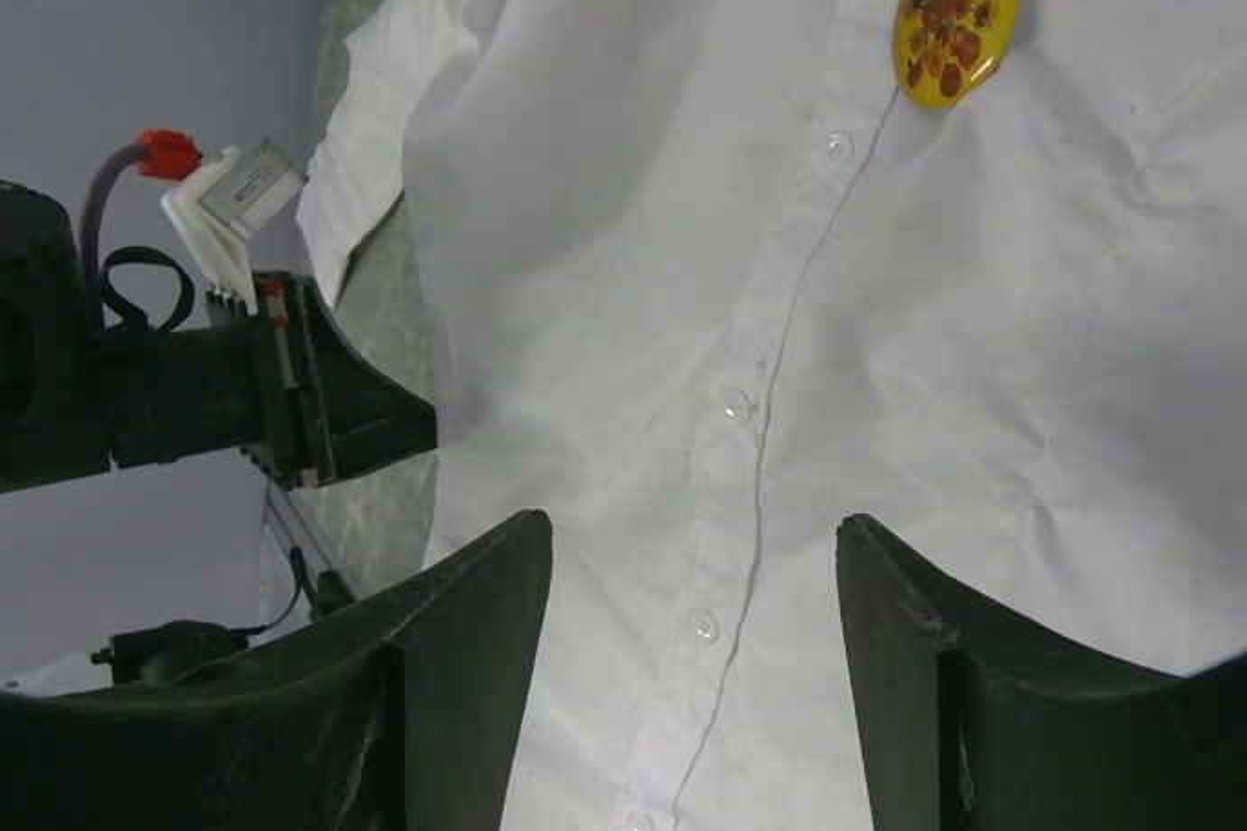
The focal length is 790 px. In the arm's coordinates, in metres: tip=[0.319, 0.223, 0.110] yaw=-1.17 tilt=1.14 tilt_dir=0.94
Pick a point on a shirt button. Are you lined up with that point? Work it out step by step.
Shirt button: pixel (701, 623)
Spot straight below the gripper: (966, 505)
Gap right in the picture ~ -0.109 m
Gap up in the picture ~ -0.049 m
Picture right, in the arm's axes = (cos(yaw), sin(yaw)) = (cos(-1.17), sin(-1.17)) = (0.390, -0.921)
Picture up, in the arm's axes = (-sin(yaw), cos(yaw)) = (0.921, 0.390)
Move = gap right * picture right + gap up * picture up = -0.109 * (0.390, -0.921) + (-0.049) * (0.921, 0.390) = (-0.088, 0.081) m
Target = tip + move = (0.319, 0.223) + (-0.088, 0.081) = (0.231, 0.304) m
Distance to move = sqrt((-0.088)**2 + 0.081**2) = 0.120 m
Lined up (within 0.02 m)? 0.120 >= 0.02, so no
